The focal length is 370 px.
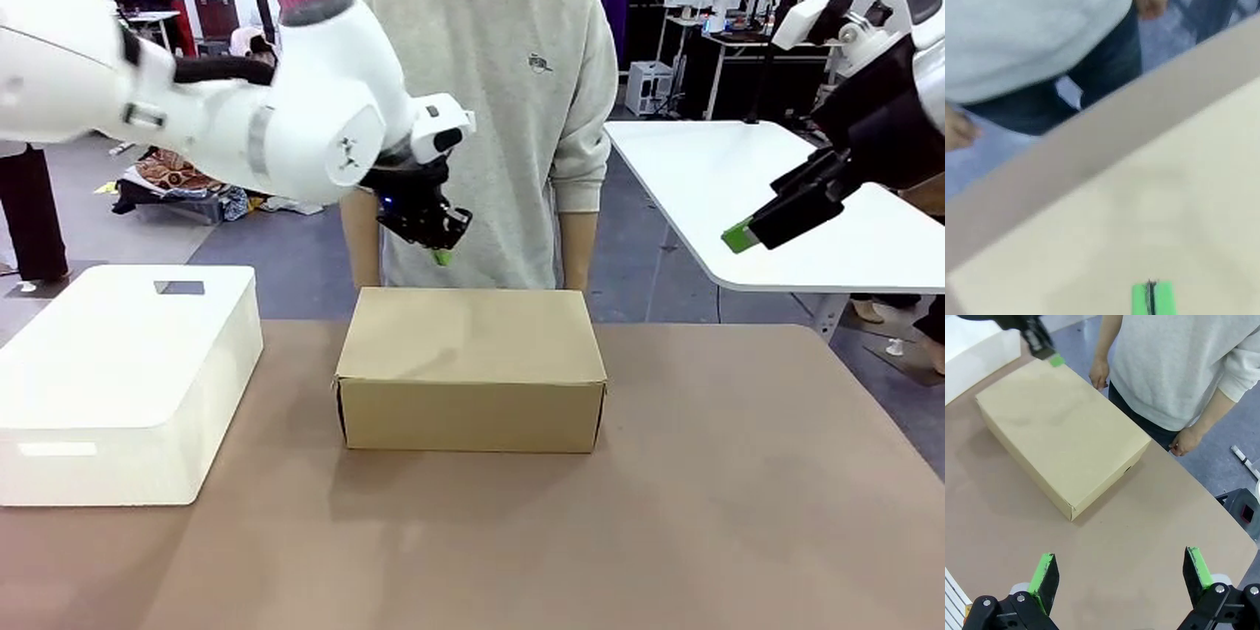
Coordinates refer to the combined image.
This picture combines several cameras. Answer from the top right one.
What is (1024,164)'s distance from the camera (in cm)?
38.4

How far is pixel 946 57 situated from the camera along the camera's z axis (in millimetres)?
365

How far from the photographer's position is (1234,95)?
0.860ft

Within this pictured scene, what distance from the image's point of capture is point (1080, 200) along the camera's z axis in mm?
254

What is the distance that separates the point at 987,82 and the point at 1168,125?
22.9 cm

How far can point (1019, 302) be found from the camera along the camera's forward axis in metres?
0.244

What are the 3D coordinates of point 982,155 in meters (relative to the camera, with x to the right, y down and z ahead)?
(-0.444, -0.012, 1.344)

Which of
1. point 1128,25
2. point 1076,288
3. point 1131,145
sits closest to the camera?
point 1076,288

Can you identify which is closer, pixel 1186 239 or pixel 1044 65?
pixel 1186 239

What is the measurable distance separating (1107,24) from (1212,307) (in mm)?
369

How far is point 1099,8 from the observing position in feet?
1.353

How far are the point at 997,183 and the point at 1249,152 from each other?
9.91 inches

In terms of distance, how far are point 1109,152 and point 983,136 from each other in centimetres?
107.9

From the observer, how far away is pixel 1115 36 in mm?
550

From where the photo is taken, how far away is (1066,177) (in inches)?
14.88

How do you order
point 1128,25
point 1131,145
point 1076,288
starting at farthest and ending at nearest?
point 1128,25 → point 1131,145 → point 1076,288

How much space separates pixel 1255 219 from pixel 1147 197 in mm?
79

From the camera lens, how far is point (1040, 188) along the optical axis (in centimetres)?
37.7

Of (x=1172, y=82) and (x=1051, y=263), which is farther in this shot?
(x=1172, y=82)

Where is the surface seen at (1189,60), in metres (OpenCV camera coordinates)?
(0.094, -0.109, 0.397)

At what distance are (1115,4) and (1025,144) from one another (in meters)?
0.956

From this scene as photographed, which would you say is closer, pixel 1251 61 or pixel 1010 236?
pixel 1010 236

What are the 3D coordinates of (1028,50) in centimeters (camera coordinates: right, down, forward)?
(-8.4, -11.9, 40.0)
